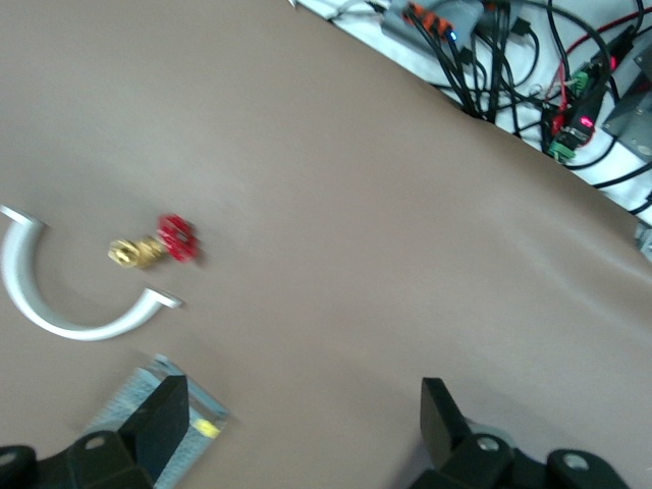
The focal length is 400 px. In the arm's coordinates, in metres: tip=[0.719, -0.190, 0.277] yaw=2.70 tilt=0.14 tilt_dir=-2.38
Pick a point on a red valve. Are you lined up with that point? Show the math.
Red valve: pixel (167, 241)
Going straight down, the gripper lands at: (307, 316)
Gap right in the image: about -0.139 m
Gap up in the image: about 0.083 m
Image right, in the arm's axes = (cos(yaw), sin(yaw)) = (cos(2.70), sin(2.70)) = (-0.904, 0.427)
Image up, in the arm's axes = (-sin(yaw), cos(yaw)) = (-0.427, -0.904)
Move = gap right * image right + gap up * image up = -0.139 * (-0.904, 0.427) + 0.083 * (-0.427, -0.904) = (0.090, -0.134) m
New position = tip + move = (0.719, -0.190) + (0.090, -0.134) = (0.809, -0.324) m
Distance to move = sqrt(0.090^2 + (-0.134)^2) = 0.161 m
Lined up (within 0.02 m)? 0.161 >= 0.02, so no
